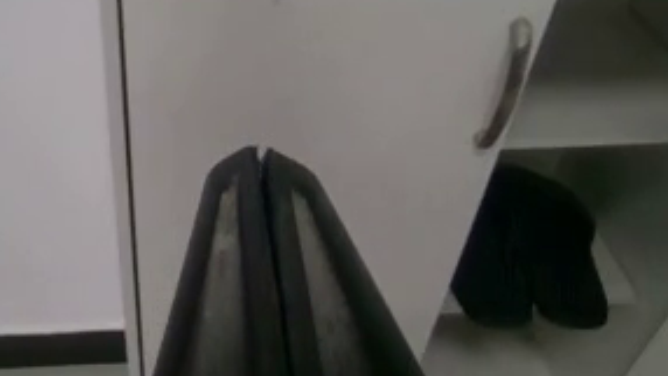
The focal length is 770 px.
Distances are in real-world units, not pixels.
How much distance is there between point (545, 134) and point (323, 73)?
0.764 ft

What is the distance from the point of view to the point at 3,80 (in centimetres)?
69.7

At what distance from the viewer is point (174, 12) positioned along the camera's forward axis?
1.240 ft

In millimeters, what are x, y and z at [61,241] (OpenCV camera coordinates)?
(-318, 62, 856)

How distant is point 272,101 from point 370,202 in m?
0.116

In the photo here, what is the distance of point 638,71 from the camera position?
2.319 feet

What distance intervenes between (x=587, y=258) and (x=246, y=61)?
0.511 m

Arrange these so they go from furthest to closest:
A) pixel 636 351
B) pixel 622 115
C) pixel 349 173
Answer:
pixel 636 351
pixel 622 115
pixel 349 173

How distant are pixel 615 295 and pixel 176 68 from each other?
569 mm

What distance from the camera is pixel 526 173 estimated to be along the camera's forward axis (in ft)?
2.906

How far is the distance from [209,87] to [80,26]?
31.6 cm

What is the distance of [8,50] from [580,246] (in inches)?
23.41

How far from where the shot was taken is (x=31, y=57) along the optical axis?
0.687 metres

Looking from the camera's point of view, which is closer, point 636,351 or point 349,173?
point 349,173

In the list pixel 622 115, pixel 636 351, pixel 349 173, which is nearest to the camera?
pixel 349 173

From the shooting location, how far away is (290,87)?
1.418 feet

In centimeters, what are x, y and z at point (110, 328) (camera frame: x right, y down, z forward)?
(-29.3, 18.4, 97.0)

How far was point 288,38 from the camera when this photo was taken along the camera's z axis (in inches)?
16.11

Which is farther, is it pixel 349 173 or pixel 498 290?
pixel 498 290

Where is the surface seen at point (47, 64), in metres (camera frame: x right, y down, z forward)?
(-0.272, -0.119, 0.696)

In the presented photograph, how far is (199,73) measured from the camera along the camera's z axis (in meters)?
0.407

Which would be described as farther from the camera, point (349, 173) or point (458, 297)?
point (458, 297)

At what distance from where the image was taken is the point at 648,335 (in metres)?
0.793
